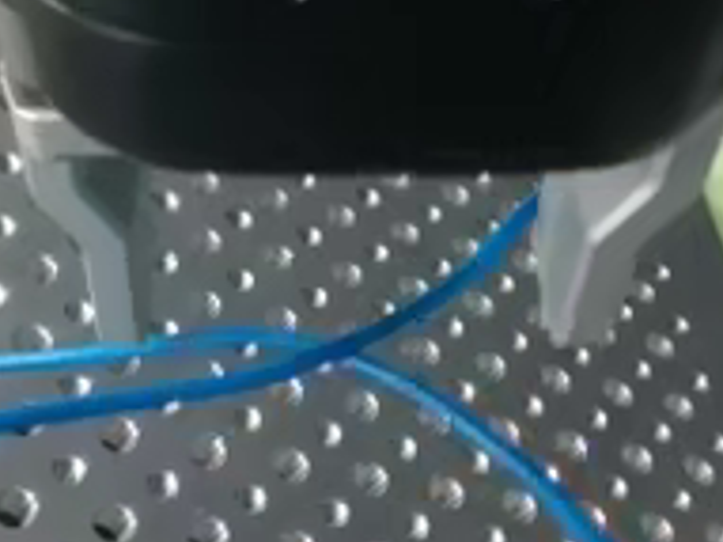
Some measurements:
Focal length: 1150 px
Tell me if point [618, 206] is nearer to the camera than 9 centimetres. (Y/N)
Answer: N
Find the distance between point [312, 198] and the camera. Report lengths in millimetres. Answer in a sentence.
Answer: From the lens, point [312, 198] is about 313 millimetres away.
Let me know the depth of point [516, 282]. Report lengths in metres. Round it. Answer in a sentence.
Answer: Along the camera's viewing axis, point [516, 282] is 0.33 metres out.
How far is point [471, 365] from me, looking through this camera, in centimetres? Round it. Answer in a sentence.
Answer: Along the camera's viewing axis, point [471, 365] is 30 centimetres out.
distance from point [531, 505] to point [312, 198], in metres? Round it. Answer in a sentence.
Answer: The segment joining point [531, 505] and point [312, 198] has a length of 0.10 metres.
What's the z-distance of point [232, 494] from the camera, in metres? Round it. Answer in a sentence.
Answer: Measured from the camera, point [232, 494] is 0.24 metres away.
